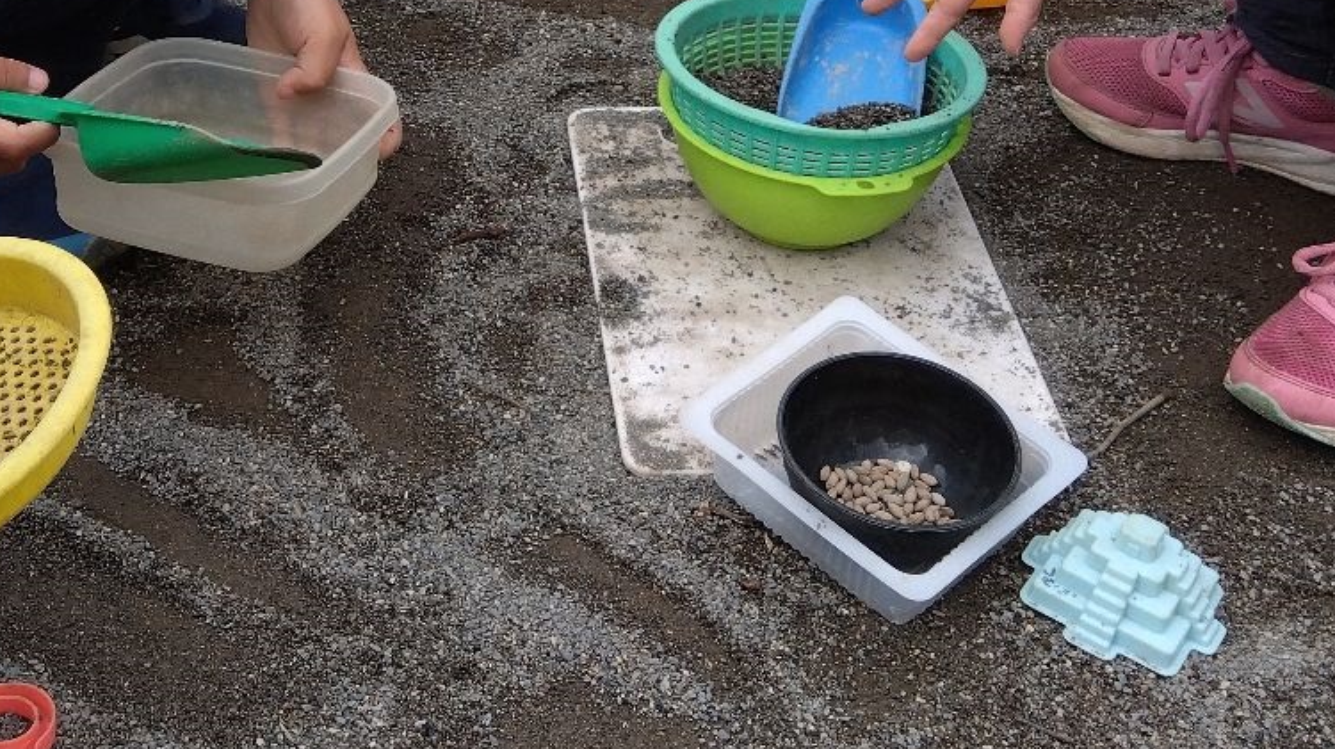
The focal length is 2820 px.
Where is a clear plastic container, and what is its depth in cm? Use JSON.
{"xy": [230, 114], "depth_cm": 140.6}
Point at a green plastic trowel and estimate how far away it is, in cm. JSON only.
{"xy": [146, 143], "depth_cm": 125.3}
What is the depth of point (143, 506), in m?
1.237
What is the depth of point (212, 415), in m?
1.286
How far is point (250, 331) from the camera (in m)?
1.338
